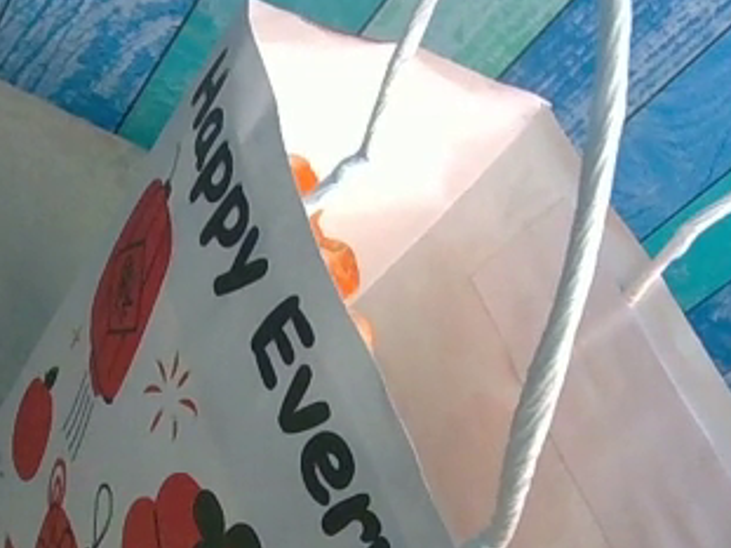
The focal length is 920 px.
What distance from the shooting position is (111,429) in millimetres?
237

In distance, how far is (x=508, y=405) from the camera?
29.8 centimetres

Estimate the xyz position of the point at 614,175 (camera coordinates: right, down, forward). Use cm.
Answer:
(17.3, -6.7, 68.7)

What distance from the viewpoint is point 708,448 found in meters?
0.25

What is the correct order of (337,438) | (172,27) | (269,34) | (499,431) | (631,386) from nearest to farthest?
(337,438), (269,34), (631,386), (499,431), (172,27)

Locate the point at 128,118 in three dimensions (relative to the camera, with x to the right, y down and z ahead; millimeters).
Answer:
(-157, -102, 605)

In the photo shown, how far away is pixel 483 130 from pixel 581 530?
0.12 m

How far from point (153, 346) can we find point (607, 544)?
0.14m

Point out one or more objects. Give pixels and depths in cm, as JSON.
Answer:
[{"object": "paper bag", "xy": [259, 520], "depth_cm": 18.7}]

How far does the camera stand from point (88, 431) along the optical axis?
0.25 m

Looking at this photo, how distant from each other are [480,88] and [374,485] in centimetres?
15.1

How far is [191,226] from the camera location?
218mm

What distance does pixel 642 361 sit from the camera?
26.6cm

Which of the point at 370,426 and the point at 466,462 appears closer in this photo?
the point at 370,426

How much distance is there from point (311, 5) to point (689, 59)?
0.803ft

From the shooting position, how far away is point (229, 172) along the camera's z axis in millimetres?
209

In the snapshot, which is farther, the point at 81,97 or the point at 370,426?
the point at 81,97

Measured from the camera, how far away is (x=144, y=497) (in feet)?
0.72
